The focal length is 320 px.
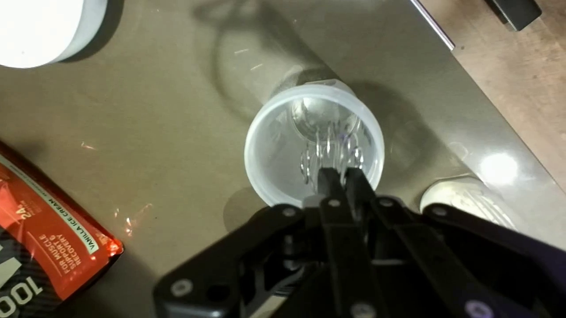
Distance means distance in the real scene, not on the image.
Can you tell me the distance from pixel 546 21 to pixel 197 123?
1083mm

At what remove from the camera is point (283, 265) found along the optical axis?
0.12m

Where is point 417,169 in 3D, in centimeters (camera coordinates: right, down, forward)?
(13.5, 1.0, 33.2)

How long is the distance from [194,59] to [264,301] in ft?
0.93

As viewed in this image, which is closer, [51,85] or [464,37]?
[51,85]

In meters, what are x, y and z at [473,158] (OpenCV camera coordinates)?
(0.185, -0.002, 0.318)

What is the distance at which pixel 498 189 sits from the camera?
32.4 cm

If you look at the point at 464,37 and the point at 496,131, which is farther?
the point at 464,37

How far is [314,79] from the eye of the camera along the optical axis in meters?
0.32

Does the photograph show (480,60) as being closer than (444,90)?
No

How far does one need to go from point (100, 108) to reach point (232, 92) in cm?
16.1

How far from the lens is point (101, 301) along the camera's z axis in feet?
1.62

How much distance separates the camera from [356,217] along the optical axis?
0.14 m

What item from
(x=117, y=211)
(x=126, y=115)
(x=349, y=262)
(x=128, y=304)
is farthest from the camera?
(x=128, y=304)

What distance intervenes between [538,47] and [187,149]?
1.09 metres

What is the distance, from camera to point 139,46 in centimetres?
33.6

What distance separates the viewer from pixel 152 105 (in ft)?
1.18

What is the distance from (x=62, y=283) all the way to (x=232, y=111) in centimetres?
26.8

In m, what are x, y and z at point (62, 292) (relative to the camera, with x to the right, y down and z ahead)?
(-0.244, 0.146, 0.357)

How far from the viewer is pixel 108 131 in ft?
1.25

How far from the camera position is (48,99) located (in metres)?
0.38

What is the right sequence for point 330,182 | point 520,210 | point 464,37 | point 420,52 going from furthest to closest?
point 464,37 → point 520,210 → point 420,52 → point 330,182

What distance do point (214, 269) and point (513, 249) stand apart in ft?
0.29
